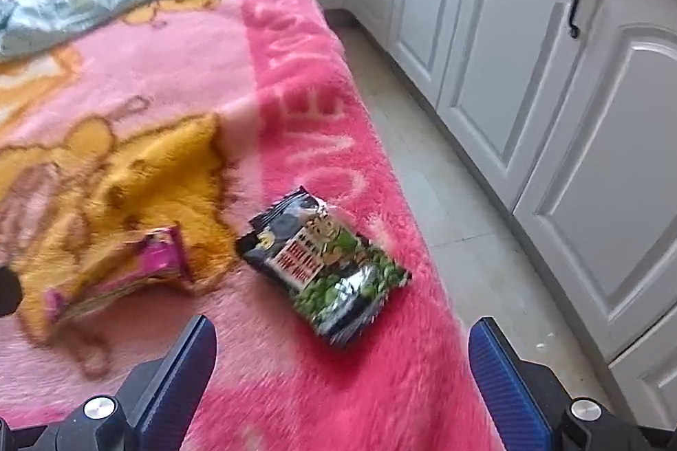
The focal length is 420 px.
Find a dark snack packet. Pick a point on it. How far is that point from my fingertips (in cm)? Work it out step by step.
Where the fingertips would meet: pixel (346, 333), depth ≈ 12.9 cm
Dark snack packet: pixel (329, 262), depth ≈ 19.8 cm
Forward = object depth - fingertip depth = 19.8 - 12.9 = 6.9 cm
Right of the fingertips ≈ -0.7 cm
Down from the fingertips ≈ -1.5 cm
Straight-line distance = √(forward² + right² + down²) = √(6.9² + (-0.7)² + (-1.5)²) = 7.1 cm
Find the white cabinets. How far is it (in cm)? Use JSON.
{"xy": [662, 123], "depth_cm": 47.0}
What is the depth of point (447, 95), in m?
1.070
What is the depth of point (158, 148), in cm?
25.0
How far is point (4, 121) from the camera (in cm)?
28.2
